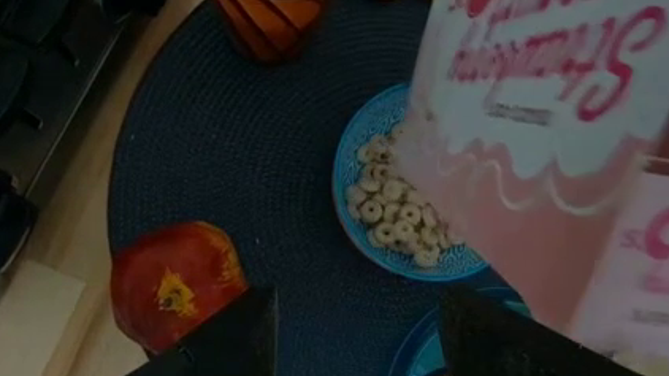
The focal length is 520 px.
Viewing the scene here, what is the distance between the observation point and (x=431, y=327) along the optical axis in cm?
34.9

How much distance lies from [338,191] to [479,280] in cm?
13.2

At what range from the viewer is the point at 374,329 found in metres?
0.34

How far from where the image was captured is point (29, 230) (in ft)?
0.86

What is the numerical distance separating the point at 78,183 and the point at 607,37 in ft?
1.01

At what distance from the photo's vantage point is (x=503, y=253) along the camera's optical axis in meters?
0.15

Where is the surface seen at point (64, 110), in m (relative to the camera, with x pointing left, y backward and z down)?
(0.156, -0.293, -0.045)

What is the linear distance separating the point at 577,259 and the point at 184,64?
29.9cm

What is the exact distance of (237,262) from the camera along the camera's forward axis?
0.892 ft

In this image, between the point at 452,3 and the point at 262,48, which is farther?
the point at 262,48

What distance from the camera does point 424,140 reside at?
0.795ft

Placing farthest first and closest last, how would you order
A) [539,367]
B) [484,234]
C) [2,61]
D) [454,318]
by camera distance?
[2,61], [484,234], [454,318], [539,367]

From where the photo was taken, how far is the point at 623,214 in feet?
0.35

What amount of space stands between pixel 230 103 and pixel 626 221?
0.28 metres

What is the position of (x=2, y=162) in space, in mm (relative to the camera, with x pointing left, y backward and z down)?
(169, -256, -13)

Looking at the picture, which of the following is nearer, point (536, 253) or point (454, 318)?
point (454, 318)

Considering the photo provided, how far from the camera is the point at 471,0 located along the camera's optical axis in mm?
227

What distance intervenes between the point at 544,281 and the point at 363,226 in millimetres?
176

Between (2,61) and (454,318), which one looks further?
(2,61)

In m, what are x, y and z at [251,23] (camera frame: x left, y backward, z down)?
(0.046, -0.289, -0.091)

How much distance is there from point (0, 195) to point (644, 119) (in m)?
0.27

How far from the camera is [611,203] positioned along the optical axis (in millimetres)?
112

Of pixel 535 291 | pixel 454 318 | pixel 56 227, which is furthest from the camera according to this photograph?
pixel 56 227
